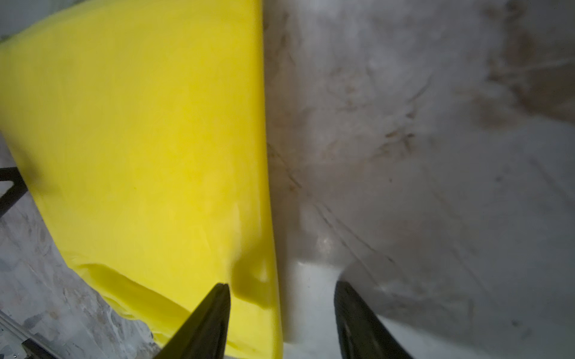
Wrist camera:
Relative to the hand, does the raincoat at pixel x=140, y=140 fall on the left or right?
For the raincoat at pixel x=140, y=140, it's left.
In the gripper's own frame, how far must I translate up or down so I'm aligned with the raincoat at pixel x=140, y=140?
Go 5.8 cm up.
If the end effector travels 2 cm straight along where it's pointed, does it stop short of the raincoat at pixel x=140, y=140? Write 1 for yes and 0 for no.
1
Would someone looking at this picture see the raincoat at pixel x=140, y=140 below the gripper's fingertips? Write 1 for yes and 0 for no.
0.
